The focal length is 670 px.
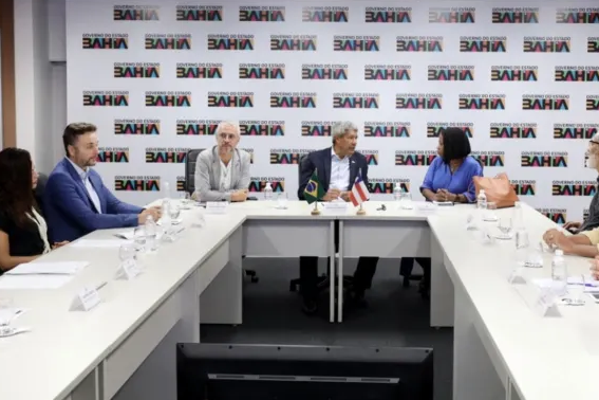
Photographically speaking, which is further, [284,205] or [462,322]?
[284,205]

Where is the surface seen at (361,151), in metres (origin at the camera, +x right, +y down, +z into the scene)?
(0.66, -0.51, 6.99)

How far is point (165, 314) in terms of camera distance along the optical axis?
2.91 metres

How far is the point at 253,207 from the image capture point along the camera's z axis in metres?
4.92

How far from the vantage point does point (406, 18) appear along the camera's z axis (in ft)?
22.3

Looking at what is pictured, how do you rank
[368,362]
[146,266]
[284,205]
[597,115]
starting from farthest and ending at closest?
1. [597,115]
2. [284,205]
3. [146,266]
4. [368,362]

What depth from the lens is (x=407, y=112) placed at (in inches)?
273

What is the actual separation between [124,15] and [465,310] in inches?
209

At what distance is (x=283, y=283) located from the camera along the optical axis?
5.75 m

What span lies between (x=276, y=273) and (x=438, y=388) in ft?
8.73

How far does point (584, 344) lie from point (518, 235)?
1254mm

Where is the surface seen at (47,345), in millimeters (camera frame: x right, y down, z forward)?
(-743, 424, 2086)

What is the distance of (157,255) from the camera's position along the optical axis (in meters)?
3.37

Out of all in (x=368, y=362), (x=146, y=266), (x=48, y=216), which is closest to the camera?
(x=368, y=362)

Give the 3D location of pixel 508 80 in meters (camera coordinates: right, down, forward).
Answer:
(2.18, -1.24, 6.83)

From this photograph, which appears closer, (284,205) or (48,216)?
(48,216)

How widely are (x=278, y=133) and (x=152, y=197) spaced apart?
1.49 metres

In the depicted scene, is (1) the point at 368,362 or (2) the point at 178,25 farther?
(2) the point at 178,25

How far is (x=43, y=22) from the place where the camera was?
7375 millimetres

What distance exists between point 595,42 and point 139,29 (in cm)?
473

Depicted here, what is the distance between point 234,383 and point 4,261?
178 centimetres

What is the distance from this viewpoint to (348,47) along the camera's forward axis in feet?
22.6

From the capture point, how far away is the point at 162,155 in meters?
7.21
